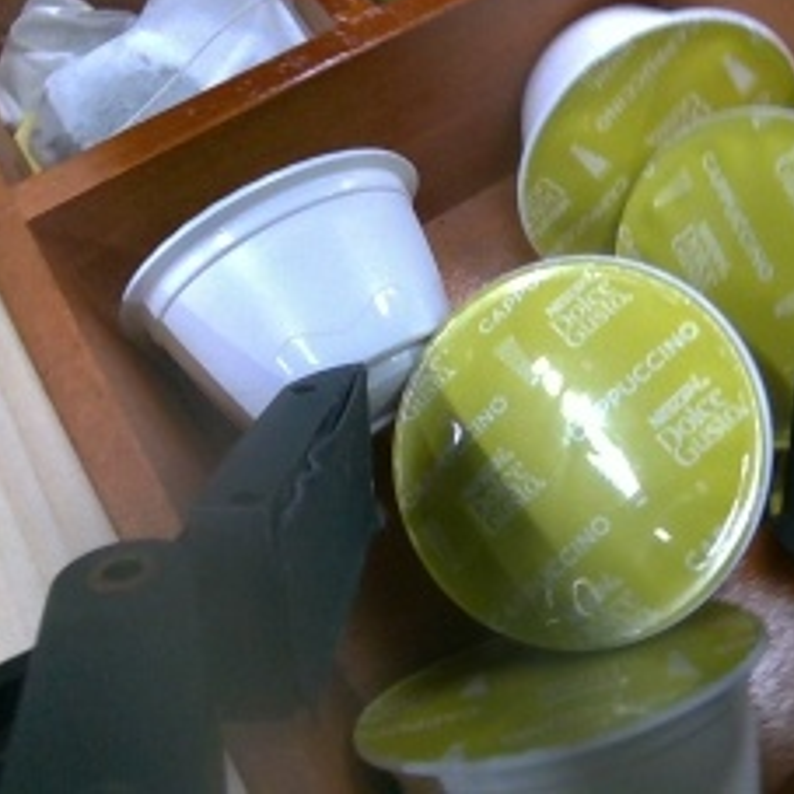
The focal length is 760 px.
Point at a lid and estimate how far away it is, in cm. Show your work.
Position in the image: (582, 452)
Opposite edges: (446, 590), (718, 318)
Apparent size = √((718 - 446)² + (590 - 318)²) = 385 px
Actual size ≈ 5.2 cm
Distance = focal length × actual size / apparent size = 760 × 5.2 / 385 = 10.3 cm
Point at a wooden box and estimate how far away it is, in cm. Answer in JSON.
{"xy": [403, 78], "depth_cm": 12.7}
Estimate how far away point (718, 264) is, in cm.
11.9
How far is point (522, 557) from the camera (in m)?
0.100
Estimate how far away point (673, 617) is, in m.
0.093
